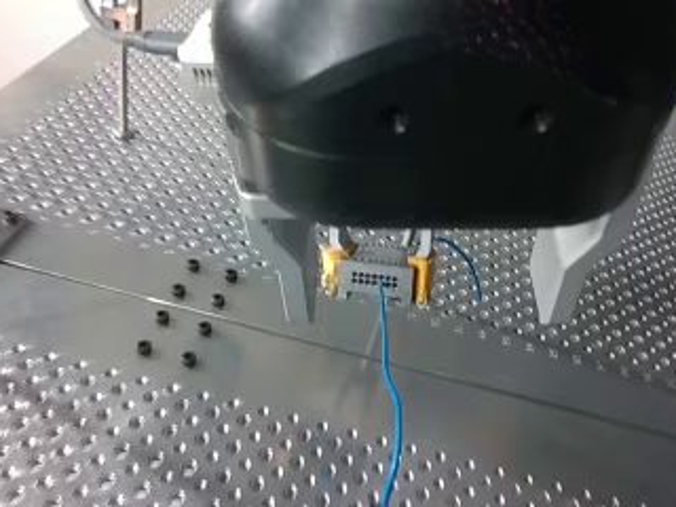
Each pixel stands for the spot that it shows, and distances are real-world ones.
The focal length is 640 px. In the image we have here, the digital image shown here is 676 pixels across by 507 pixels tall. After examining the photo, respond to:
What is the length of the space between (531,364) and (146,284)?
0.992 feet

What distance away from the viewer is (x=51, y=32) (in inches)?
66.44

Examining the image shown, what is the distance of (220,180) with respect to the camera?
2.003 ft

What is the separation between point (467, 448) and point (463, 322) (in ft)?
0.407

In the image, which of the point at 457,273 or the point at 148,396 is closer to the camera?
the point at 148,396

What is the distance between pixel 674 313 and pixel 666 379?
0.313 feet

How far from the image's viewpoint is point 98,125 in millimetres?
640

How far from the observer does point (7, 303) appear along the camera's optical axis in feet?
1.484

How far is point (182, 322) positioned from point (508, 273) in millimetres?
294

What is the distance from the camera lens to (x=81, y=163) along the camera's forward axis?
590 millimetres

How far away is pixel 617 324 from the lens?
1.830 ft

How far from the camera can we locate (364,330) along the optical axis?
1.618 feet

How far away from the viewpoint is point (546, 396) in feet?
1.560

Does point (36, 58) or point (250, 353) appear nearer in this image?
point (250, 353)

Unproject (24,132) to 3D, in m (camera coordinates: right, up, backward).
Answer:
(-0.285, 0.110, -0.608)

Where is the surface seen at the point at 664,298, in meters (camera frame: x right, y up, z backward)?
(0.313, -0.043, -0.599)

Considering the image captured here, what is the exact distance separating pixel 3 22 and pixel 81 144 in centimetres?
133.2

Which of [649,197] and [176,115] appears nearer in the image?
[176,115]

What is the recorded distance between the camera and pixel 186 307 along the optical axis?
47.9 cm

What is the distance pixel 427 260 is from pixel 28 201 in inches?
13.68

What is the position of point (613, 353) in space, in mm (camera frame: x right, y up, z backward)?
(231, -84, -526)

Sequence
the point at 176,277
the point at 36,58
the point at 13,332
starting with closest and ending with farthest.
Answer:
the point at 13,332 < the point at 176,277 < the point at 36,58

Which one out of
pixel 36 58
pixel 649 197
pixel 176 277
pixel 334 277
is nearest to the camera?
pixel 334 277
